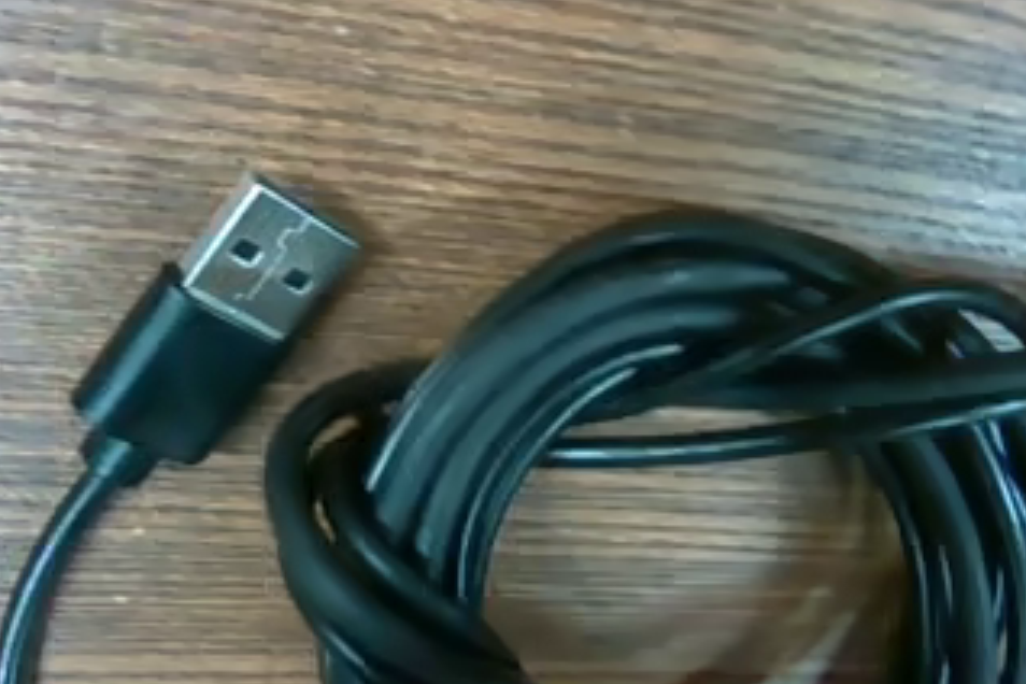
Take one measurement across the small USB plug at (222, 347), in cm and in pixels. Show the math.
True size ≈ 1.4 cm
Edges: (145, 290), (267, 381)
Size in pixels = √((267 - 145)² + (381 - 290)²) = 152 px
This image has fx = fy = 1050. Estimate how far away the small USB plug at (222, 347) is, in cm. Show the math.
Depth = focal length · true size / size in pixels = 1050 · 1.4 / 152 = 9.7 cm
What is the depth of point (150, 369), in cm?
10.1
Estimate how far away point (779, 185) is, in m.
0.119
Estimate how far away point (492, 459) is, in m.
0.106
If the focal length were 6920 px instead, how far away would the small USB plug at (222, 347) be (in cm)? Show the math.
Depth = focal length · true size / size in pixels = 6920 · 1.4 / 152 = 63.7 cm
